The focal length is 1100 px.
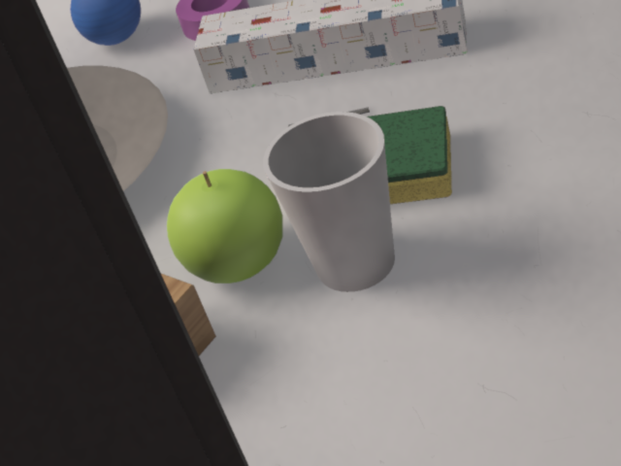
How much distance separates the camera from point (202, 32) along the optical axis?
80.2 centimetres

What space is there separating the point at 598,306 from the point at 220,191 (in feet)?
0.708

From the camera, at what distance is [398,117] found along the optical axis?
699 mm

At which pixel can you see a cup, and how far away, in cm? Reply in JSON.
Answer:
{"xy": [342, 210], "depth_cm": 57.8}

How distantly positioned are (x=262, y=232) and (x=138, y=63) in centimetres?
30.3

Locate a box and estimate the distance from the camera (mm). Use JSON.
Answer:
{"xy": [324, 39], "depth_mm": 775}

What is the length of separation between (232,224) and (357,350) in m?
0.099

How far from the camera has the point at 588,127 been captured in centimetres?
68.7

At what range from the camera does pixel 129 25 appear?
87.9 cm

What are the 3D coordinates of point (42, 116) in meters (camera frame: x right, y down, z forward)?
(-0.059, -0.026, 0.241)

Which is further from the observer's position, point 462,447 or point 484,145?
point 484,145

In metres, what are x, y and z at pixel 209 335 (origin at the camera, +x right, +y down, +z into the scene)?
(-0.057, 0.058, 0.622)

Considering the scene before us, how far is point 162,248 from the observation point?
2.290 ft

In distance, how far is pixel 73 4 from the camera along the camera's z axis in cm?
87.4

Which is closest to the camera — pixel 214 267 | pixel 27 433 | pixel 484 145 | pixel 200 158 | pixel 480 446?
pixel 27 433

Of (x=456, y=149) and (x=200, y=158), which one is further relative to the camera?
(x=200, y=158)

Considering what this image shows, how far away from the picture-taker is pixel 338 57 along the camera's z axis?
0.785 m

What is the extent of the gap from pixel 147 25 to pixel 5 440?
2.164 feet

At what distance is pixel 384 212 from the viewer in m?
0.602
